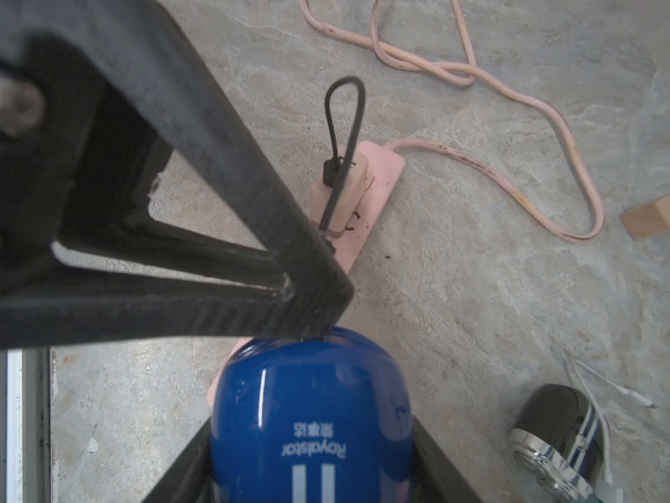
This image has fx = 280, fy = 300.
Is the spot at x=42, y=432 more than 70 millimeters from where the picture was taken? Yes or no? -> yes
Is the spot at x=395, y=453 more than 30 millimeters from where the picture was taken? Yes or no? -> yes
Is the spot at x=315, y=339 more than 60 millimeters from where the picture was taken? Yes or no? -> yes
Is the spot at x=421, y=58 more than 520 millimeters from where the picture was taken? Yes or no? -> no
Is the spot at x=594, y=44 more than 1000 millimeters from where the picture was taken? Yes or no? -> no
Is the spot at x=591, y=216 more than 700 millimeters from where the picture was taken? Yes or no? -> no
